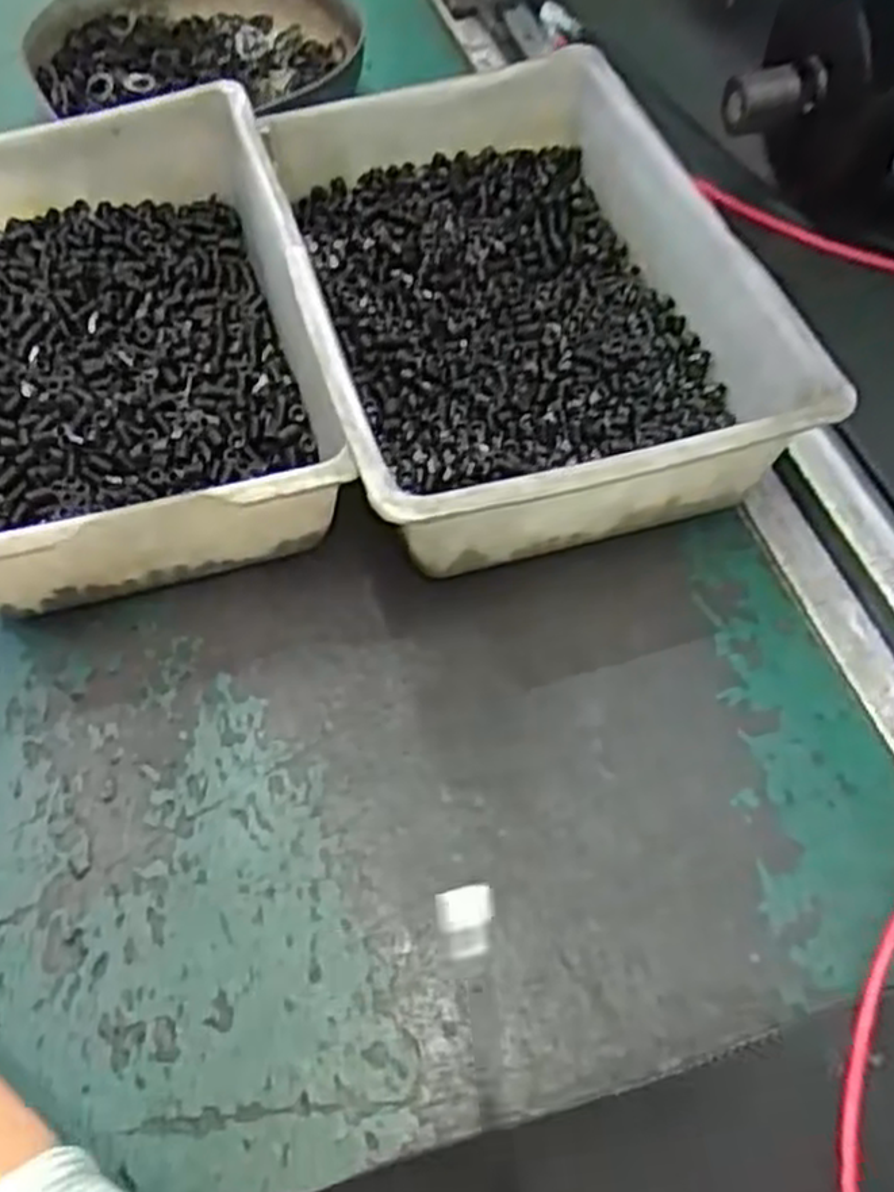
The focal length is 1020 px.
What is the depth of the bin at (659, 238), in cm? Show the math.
Endpoints: (365, 496), (845, 375)
Actual size ≈ 16.6 cm
Size in the image = √((845 - 365)² + (496 - 375)²) = 495 px
Distance = focal length · actual size / size in the image = 1020 · 16.6 / 495 = 34.2 cm
